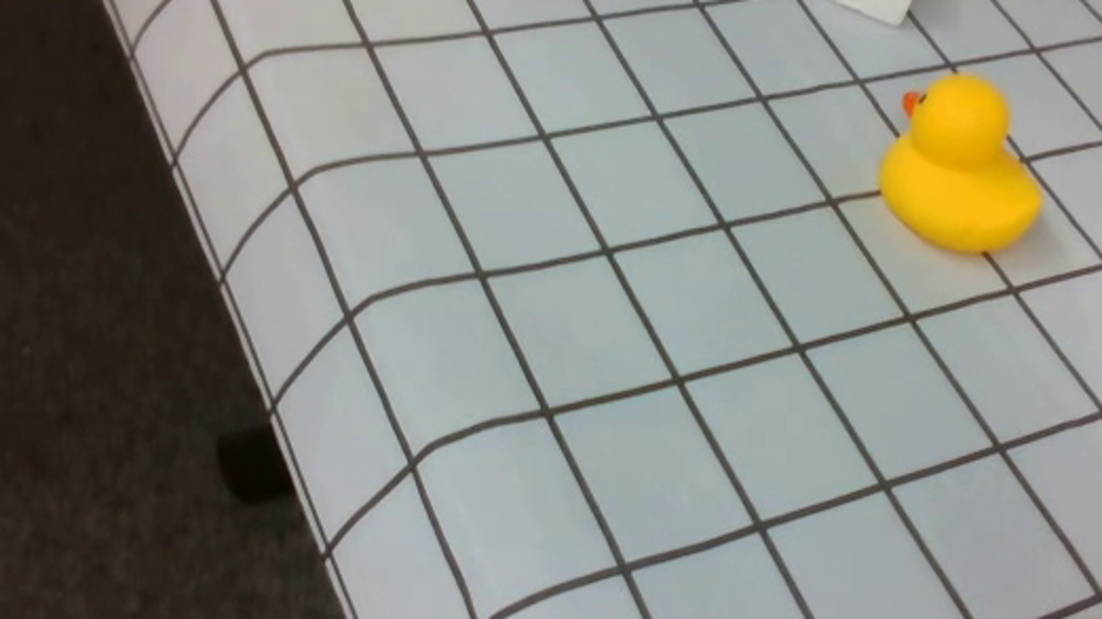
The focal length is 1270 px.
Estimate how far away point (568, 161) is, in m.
0.392
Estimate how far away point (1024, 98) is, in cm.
45.8
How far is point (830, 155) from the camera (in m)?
0.419
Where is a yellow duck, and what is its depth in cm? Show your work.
Location: (953, 182)
Edges: (924, 96), (983, 250)
Apparent span = √((983 − 924)² + (250 − 96)²) = 165 px
Real span ≈ 5.1 cm
Depth = focal length × real span / apparent span = 1270 × 5.1 / 165 = 39.3 cm
